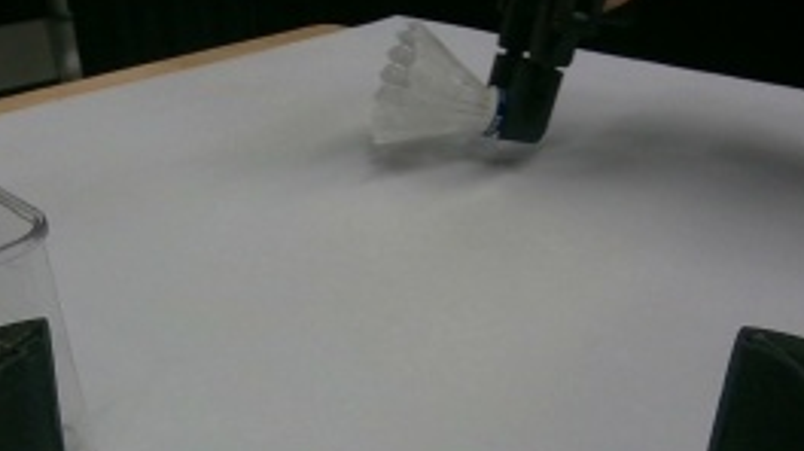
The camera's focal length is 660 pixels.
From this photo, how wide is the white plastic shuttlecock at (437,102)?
Approximately 53 millimeters

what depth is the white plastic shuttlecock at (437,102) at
Approximately 348 millimeters

